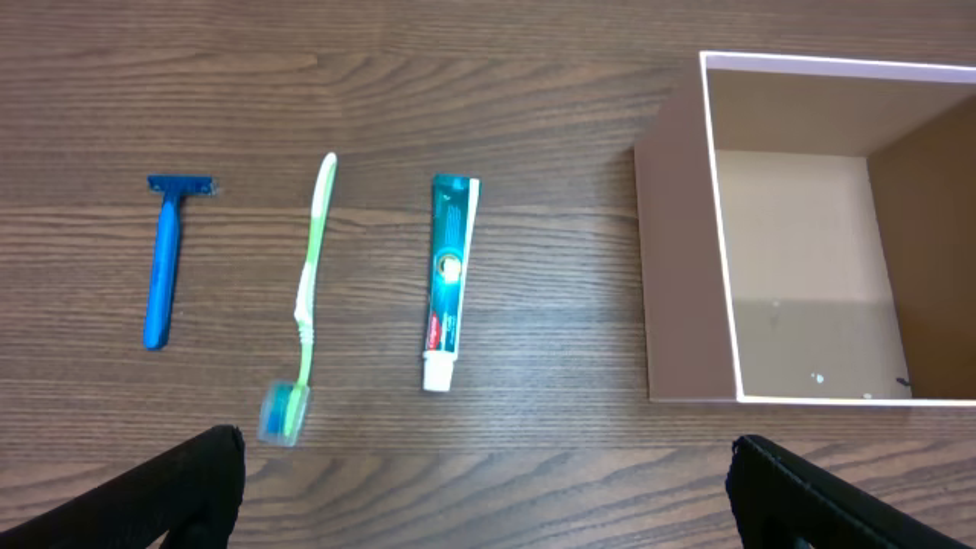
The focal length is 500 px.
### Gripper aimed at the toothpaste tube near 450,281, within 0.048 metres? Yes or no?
No

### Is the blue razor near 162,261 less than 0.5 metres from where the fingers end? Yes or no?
Yes

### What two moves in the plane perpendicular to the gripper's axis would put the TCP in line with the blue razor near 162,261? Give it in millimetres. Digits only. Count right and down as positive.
(-204, 55)

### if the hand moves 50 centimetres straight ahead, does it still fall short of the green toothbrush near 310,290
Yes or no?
No

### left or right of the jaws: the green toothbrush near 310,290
left

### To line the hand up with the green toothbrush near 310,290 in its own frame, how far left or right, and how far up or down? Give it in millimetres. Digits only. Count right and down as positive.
(-114, 75)

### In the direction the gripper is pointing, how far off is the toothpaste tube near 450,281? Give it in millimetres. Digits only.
207

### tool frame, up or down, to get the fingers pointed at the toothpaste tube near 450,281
down

